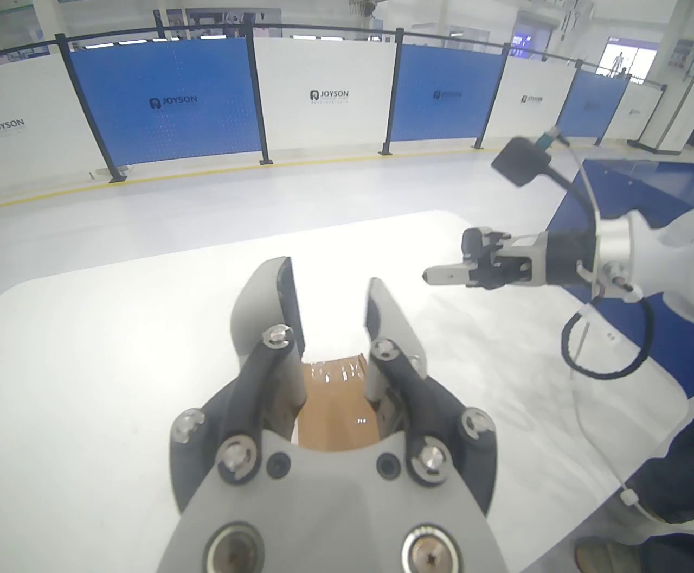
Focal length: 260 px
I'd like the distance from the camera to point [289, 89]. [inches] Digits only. 100.7
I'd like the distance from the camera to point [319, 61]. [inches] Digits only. 96.9
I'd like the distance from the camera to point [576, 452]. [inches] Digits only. 10.6
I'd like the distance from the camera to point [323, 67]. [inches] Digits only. 98.6
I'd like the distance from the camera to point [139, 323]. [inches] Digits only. 15.3
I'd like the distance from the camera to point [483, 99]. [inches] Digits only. 124.3
